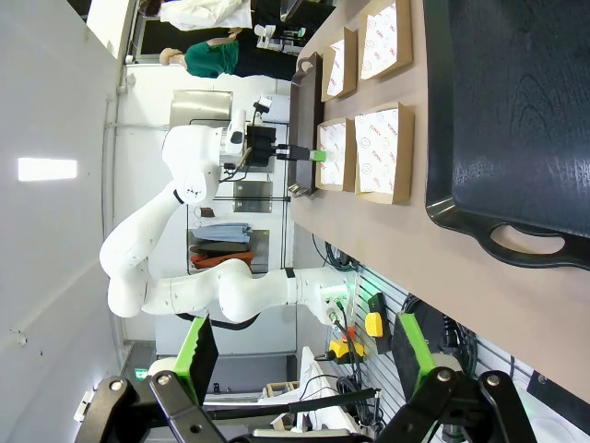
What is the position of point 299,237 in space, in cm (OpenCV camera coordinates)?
(-0.2, 10.9, 426.0)

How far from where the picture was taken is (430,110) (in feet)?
1.152

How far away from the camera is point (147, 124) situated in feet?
12.634

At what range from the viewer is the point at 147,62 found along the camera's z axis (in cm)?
377.1

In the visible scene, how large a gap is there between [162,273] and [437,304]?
13.860ft

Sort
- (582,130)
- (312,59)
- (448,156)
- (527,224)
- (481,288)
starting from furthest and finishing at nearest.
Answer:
(312,59)
(448,156)
(481,288)
(527,224)
(582,130)

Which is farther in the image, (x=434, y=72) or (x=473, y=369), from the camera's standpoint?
(x=473, y=369)

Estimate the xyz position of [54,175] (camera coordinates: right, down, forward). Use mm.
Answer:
(-2119, -461, 2334)

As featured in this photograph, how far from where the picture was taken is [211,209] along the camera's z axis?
418.5 centimetres

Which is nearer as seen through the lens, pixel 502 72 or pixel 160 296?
pixel 502 72

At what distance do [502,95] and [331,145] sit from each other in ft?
1.495

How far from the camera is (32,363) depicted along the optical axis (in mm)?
1830

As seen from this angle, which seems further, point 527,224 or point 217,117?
point 217,117

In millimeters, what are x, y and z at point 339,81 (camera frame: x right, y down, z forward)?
(83, -302, 638)

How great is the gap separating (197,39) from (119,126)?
5.081 ft

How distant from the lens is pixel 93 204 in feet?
10.856

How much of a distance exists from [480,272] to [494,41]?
0.242 meters

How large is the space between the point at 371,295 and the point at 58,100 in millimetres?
2909

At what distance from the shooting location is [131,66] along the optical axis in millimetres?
3702

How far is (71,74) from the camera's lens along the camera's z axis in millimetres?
2320

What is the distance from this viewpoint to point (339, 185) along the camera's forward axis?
26.02 inches

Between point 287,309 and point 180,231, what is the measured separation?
5.726ft

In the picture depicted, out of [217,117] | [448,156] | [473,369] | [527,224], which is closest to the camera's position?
[527,224]
